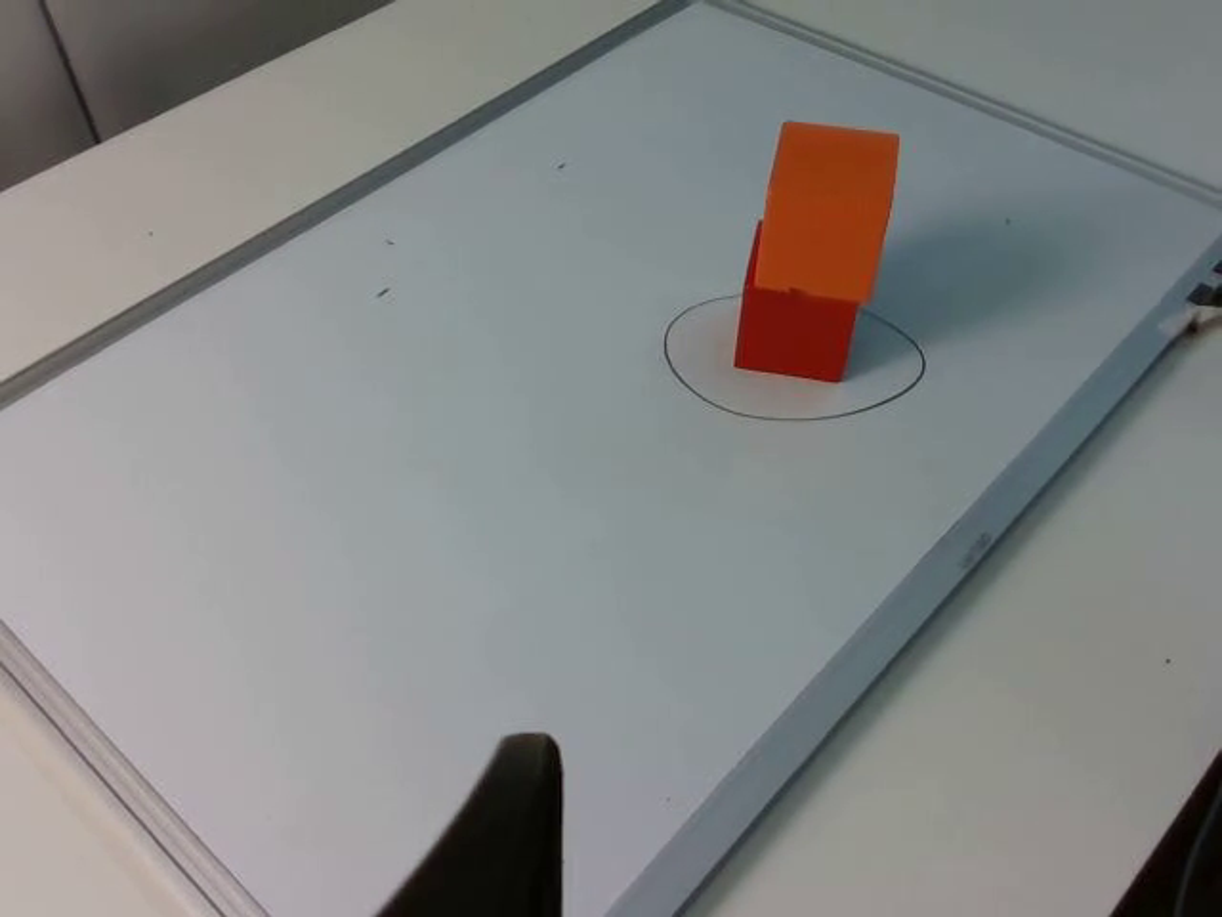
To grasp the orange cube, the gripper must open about 0.051 metres.
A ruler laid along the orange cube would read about 0.109 metres.
